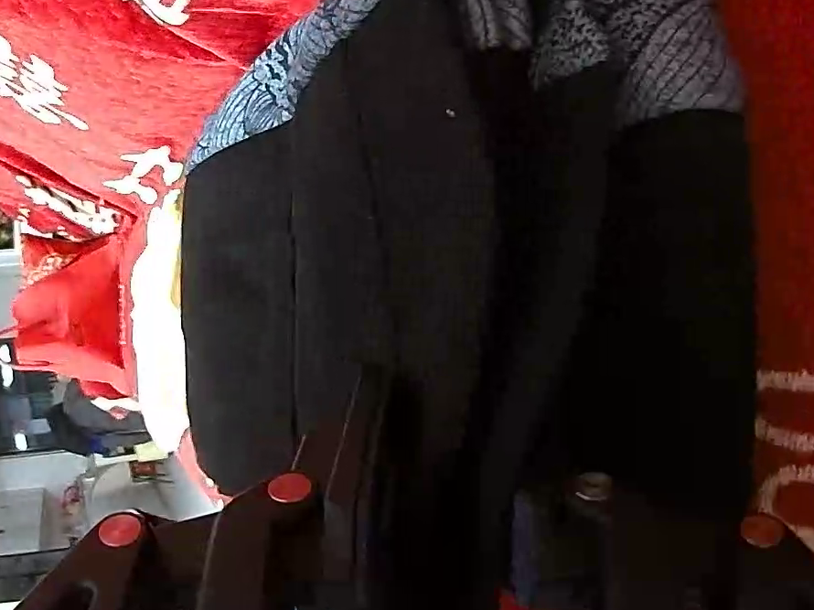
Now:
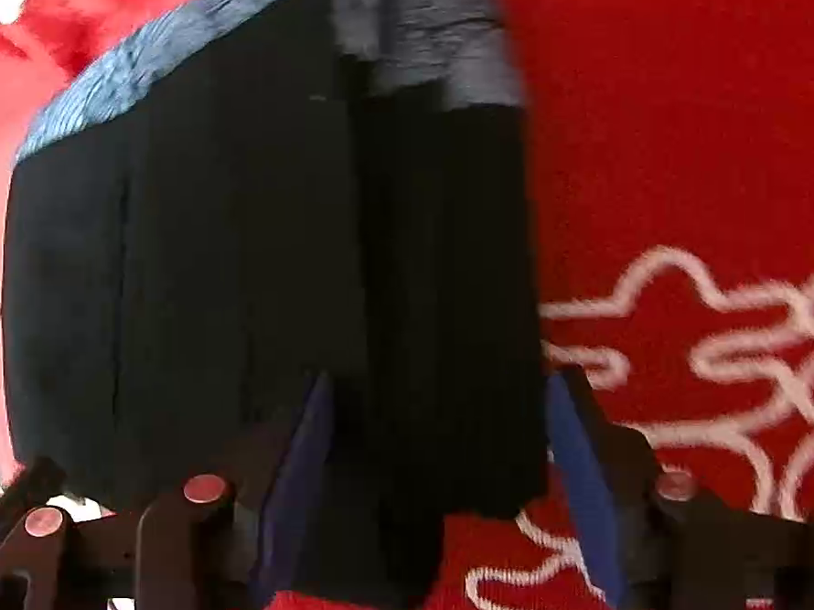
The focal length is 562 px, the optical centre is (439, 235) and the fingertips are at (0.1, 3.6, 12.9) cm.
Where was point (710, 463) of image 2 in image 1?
out of view
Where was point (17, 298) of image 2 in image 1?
[194, 309]
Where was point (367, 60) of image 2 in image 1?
[519, 49]
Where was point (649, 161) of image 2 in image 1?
out of view
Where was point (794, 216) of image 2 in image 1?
out of view
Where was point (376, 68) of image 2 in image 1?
[534, 56]
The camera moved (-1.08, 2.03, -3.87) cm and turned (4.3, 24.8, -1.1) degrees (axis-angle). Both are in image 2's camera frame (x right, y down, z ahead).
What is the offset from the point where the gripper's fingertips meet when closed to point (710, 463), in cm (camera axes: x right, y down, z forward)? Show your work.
Match in image 1: out of view, so can't triangulate
Estimated depth ≈ 13.6 cm
Right of the camera ≈ 7.6 cm
Down from the camera ≈ 6.4 cm
From the fingertips = (right, down, depth) − fingertips = (7.6, 6.4, 13.6) − (0.1, 3.6, 12.9) = (7.5, 2.8, 0.7) cm
Would the fingertips close on that exact spot? no
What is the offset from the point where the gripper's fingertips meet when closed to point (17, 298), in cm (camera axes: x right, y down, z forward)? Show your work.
Match in image 1: (194, 309)
Lens distortion: too large to triangulate
Estimated depth ≈ 21.4 cm
Right of the camera ≈ -20.4 cm
Down from the camera ≈ 3.0 cm
From the fingertips = (right, down, depth) − fingertips = (-20.4, 3.0, 21.4) − (0.1, 3.6, 12.9) = (-20.5, -0.6, 8.5) cm
Would the fingertips close on that exact spot? no
